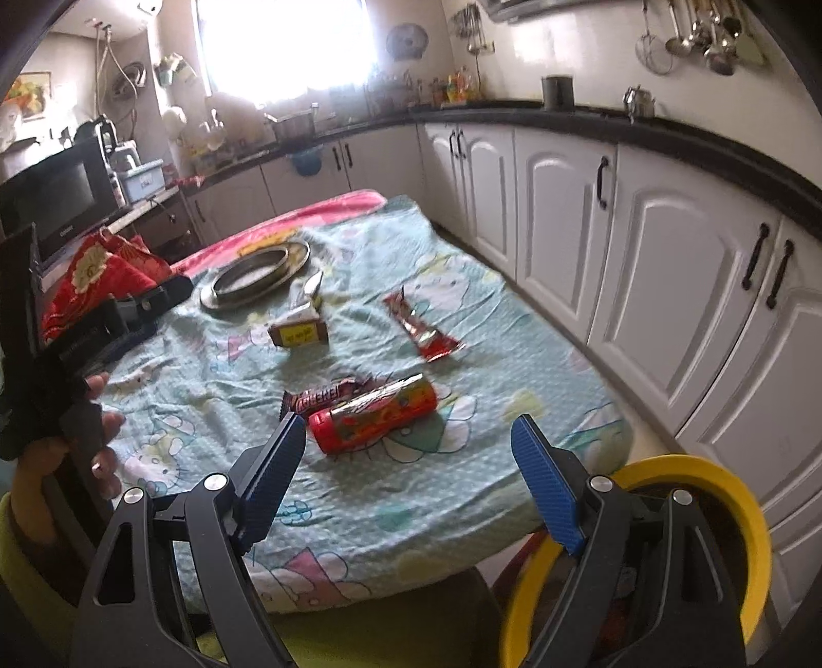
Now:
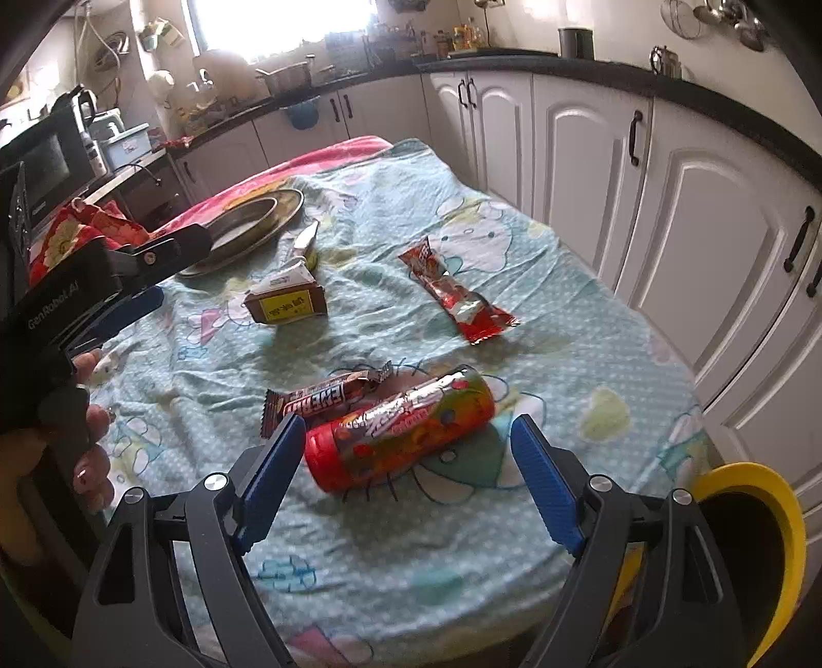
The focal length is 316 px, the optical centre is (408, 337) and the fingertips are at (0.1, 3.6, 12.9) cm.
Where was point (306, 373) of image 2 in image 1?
[313, 382]
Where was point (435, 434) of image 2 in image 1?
[395, 412]
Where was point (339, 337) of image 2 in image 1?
[337, 358]
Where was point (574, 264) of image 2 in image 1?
[513, 302]
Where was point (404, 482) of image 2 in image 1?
[375, 448]
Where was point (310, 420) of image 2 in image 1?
[315, 409]
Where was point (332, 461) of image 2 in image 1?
[329, 428]
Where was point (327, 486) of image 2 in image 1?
[325, 448]
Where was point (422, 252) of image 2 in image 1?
[397, 297]
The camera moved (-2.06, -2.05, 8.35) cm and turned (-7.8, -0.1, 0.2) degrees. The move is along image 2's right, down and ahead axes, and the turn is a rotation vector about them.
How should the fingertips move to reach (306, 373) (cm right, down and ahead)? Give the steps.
Same point in image 1: (313, 382)
Lens distortion: small
Corrected for the turn = (313, 382) rotated by (7.8, 0.1, -0.2) degrees = (315, 339)
Parallax in y = 339 - 373 = -34 px
Pixels from centre = 339 - 337 = 2 px
Depth = (focal length × move down - pixels from centre × move ahead) / parallax = (316 × (-2.05) - 2 × 8.35) / (-34) = (-647.8 - 16.7) / (-34) = -664.5 / (-34) = 19.5 cm
Right of the camera ≈ -6.6 cm
Down from the camera ≈ 2.4 cm
From the fingertips = (right, down, depth) - fingertips = (-6.6, 2.4, 19.5) - (0.1, 3.6, 12.9) = (-6.7, -1.2, 6.6) cm
Would the fingertips close on that exact spot? no
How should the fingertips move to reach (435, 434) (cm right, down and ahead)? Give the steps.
Same point in image 1: (395, 412)
Lens distortion: small
Corrected for the turn = (395, 412) rotated by (7.8, 0.1, -0.2) degrees = (396, 368)
Parallax in y = 368 - 434 = -66 px
Pixels from centre = 368 - 337 = 31 px
Depth = (focal length × move down - pixels from centre × move ahead) / parallax = (316 × (-2.05) - 31 × 8.35) / (-66) = (-647.8 - 258.85) / (-66) = -906.65 / (-66) = 13.7 cm
Right of the camera ≈ 1.2 cm
Down from the camera ≈ 4.4 cm
From the fingertips = (right, down, depth) - fingertips = (1.2, 4.4, 13.7) - (0.1, 3.6, 12.9) = (1.1, 0.8, 0.8) cm
Would the fingertips close on that exact spot? maybe
